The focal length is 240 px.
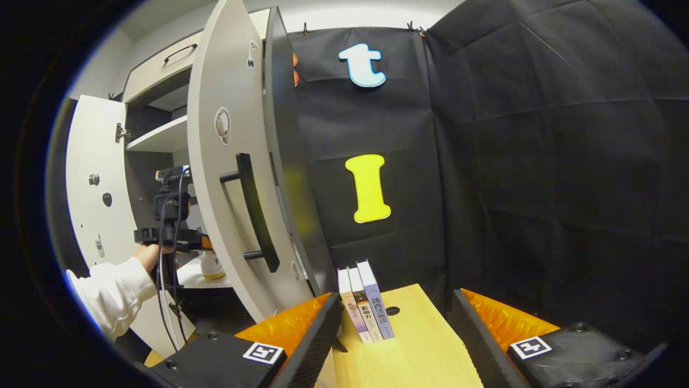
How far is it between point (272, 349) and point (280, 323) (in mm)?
31

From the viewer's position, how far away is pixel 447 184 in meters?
0.97

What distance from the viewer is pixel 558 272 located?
0.42 m

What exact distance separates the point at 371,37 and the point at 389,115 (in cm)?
51.4

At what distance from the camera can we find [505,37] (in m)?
0.44

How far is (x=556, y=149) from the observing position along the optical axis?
15.69 inches

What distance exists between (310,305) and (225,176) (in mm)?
167

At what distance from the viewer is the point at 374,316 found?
572mm

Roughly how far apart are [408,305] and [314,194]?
2.069ft

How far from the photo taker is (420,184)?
1024 mm

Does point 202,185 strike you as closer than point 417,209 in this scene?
Yes

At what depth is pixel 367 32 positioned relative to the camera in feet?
3.02

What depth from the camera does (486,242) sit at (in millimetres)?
762

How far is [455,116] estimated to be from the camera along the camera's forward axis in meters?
0.83

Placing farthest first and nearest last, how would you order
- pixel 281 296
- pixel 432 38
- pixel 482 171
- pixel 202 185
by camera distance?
1. pixel 432 38
2. pixel 482 171
3. pixel 281 296
4. pixel 202 185

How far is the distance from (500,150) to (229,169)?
2.470ft

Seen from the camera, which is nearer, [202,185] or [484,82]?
[202,185]

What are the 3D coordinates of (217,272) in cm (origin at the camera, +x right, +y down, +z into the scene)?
(-34.0, 22.4, 50.9)

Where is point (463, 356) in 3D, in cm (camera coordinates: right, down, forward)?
(29.0, 51.5, 42.6)

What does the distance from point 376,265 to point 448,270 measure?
402 millimetres

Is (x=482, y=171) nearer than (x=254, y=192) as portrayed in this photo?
No

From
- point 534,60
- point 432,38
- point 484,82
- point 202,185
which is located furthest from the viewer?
point 432,38

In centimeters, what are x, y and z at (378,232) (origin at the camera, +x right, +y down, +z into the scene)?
(15.0, 19.6, 102.9)
